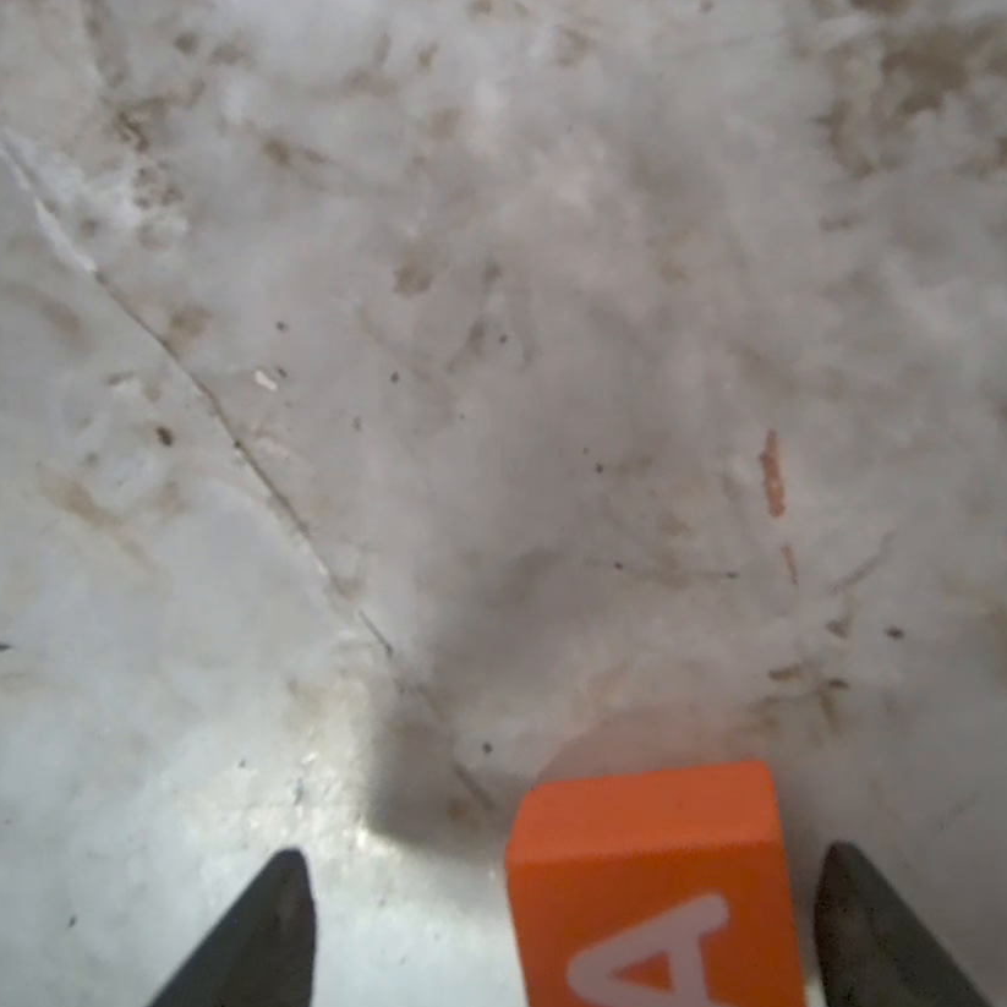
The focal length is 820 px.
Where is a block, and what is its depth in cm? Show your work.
Position in the image: (644, 864)
Opposite edges: (522, 965), (795, 927)
Size in the image = √((795 − 522)² + (965 − 927)²) = 276 px
Actual size ≈ 2.9 cm
Depth = focal length × actual size ÷ size in the image = 820 × 2.9 ÷ 276 = 8.6 cm
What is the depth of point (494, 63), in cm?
9.4
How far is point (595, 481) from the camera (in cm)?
9.7
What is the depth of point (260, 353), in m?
0.102
